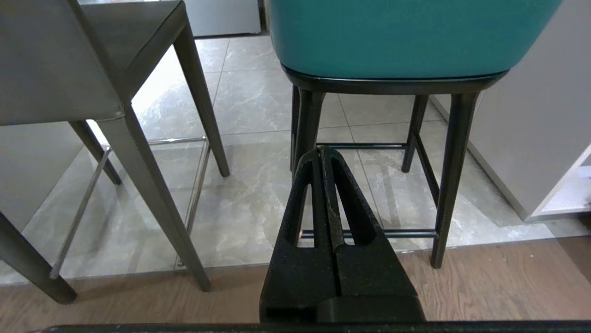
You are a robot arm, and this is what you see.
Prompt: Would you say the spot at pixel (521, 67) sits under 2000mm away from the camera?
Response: Yes.

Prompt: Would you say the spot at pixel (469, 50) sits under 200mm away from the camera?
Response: No.

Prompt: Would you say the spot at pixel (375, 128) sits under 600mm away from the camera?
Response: No.

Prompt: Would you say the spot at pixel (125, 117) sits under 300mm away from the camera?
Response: No.

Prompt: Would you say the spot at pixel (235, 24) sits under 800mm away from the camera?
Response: No.

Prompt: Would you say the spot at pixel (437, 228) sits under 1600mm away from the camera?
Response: Yes.

